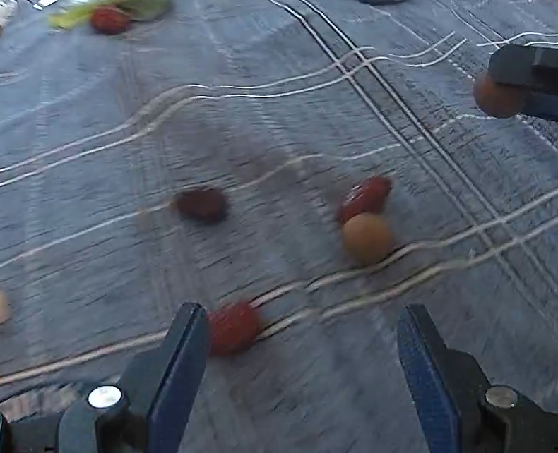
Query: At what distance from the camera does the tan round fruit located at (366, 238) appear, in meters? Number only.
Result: 0.180
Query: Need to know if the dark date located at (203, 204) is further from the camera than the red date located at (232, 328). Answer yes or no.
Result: yes
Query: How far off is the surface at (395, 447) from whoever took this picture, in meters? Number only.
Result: 0.139
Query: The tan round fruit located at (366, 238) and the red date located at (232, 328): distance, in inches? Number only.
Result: 2.6
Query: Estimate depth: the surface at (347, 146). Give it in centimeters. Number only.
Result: 23.8
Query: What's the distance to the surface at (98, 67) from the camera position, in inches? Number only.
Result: 12.5
